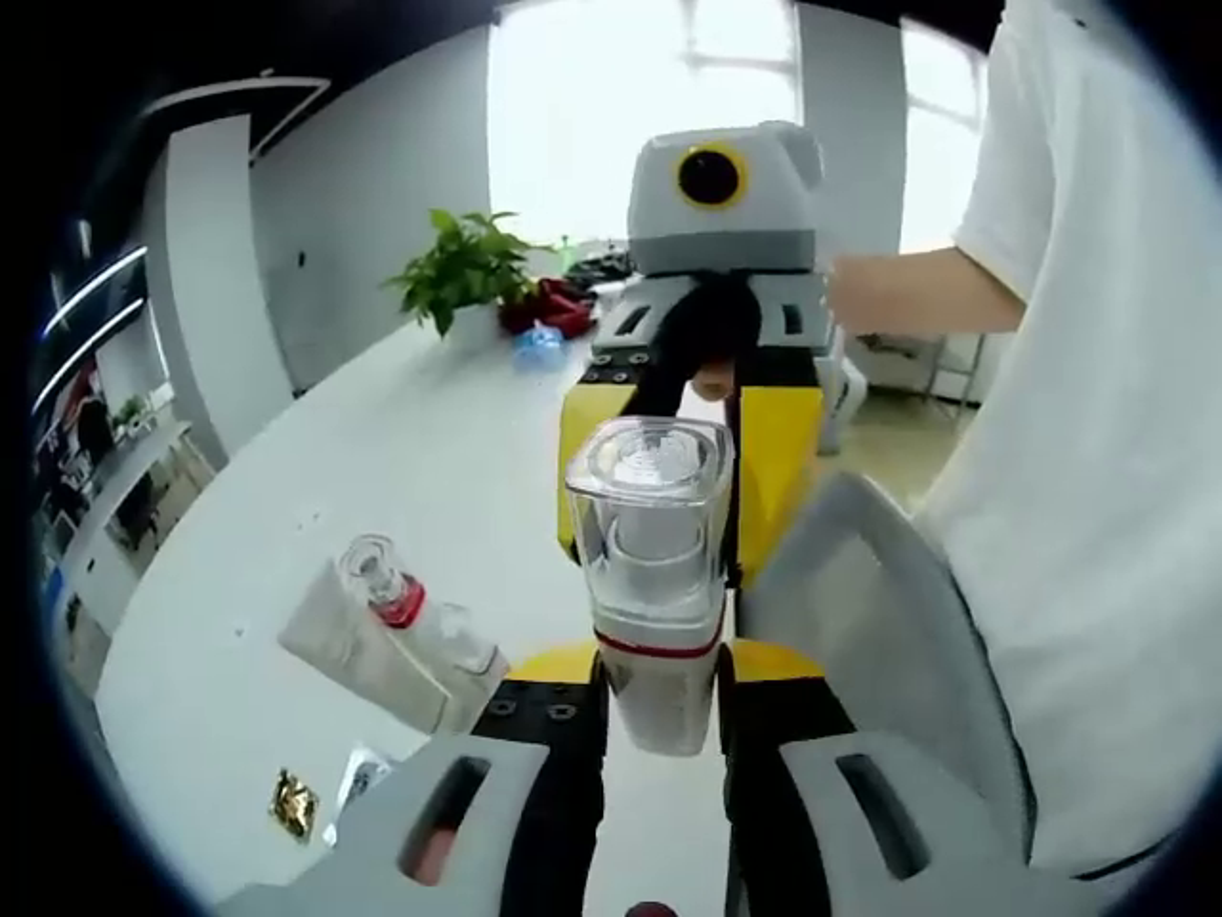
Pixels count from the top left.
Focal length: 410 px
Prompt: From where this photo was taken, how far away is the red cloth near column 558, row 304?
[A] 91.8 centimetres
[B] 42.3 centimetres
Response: A

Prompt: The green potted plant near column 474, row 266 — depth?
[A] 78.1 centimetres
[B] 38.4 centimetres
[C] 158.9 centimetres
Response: A

